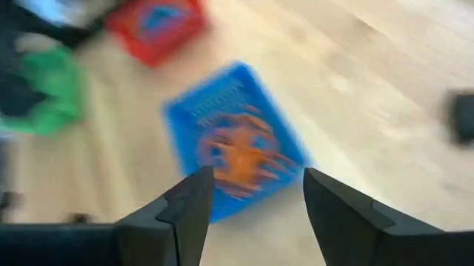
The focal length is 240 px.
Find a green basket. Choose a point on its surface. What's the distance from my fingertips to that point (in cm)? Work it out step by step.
Where the fingertips would meet: pixel (260, 176), depth ≈ 10.9 cm
Green basket: pixel (53, 74), depth ≈ 45.3 cm
Ahead = object depth − fingertip depth = 45.3 − 10.9 = 34.4 cm
Right of the fingertips ≈ -36.1 cm
Down from the fingertips ≈ -13.4 cm
Straight-line distance = √(ahead² + right² + down²) = √(34.4² + (-36.1)² + (-13.4)²) = 51.6 cm
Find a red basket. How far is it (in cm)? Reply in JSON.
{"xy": [150, 46], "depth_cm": 38.0}
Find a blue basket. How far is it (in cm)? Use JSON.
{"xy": [231, 91], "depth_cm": 30.6}
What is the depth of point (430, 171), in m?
0.229
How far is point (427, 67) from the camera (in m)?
0.270
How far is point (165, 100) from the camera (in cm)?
38.3
